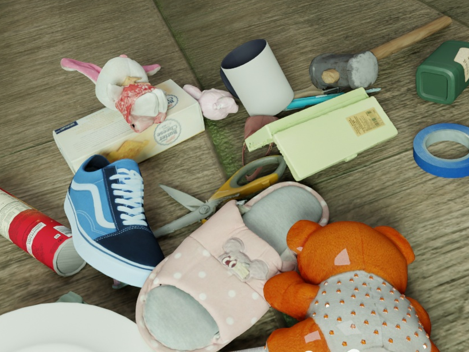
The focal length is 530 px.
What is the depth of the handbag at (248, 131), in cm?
75.2
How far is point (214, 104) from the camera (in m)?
0.824
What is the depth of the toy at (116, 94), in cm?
77.5
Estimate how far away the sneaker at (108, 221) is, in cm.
61.6
